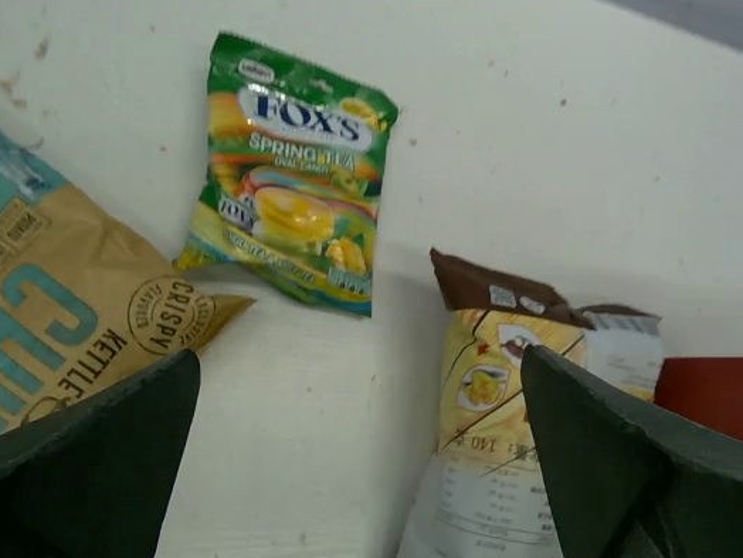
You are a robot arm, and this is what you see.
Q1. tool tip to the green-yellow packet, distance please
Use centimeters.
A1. about 21.9 cm

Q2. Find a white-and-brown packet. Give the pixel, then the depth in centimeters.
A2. (496, 391), 30.2 cm

